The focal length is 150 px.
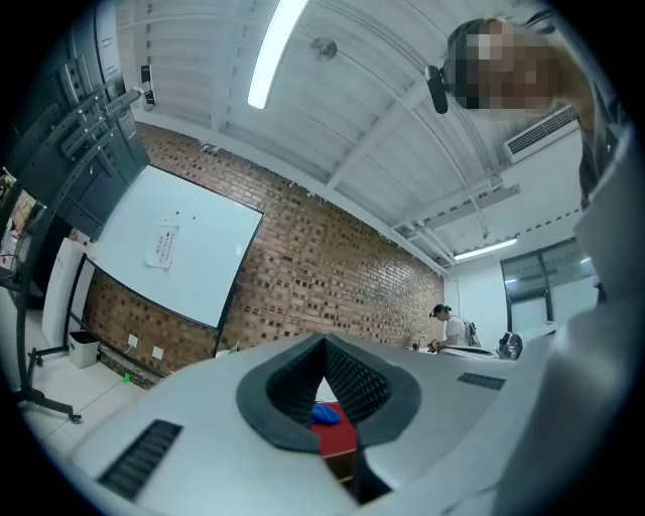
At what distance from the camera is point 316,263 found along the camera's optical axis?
178.6cm

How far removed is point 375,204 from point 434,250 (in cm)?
221.8

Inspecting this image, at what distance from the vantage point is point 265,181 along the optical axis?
1.744 m

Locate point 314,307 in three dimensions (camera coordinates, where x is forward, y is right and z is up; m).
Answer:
(1.621, -0.069, -0.579)

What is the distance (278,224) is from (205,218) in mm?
793

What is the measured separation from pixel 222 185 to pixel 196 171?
1.302 feet

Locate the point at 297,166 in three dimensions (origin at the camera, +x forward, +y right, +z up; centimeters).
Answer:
(227.0, -38.1, 144.3)

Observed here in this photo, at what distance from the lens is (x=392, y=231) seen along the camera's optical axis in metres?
2.705

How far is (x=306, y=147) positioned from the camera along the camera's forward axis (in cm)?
192.9

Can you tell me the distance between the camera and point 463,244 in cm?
294.7

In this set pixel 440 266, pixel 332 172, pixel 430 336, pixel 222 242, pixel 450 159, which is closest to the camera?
pixel 222 242

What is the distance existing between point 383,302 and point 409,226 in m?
1.482

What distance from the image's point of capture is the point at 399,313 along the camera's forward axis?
230.9 centimetres

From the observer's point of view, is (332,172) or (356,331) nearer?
(356,331)

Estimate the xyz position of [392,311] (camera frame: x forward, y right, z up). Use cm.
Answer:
(222.9, 113.8, -90.8)

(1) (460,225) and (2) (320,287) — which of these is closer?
(2) (320,287)

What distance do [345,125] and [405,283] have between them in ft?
8.875

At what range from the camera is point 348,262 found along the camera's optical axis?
2.026 meters

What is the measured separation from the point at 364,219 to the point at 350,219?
0.320 meters

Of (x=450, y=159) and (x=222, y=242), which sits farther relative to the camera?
(x=450, y=159)

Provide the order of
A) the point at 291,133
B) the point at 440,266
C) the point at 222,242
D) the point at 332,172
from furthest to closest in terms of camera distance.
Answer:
the point at 440,266 → the point at 332,172 → the point at 291,133 → the point at 222,242

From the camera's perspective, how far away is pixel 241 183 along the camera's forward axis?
1.581 metres

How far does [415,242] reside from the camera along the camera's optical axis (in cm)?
331.0
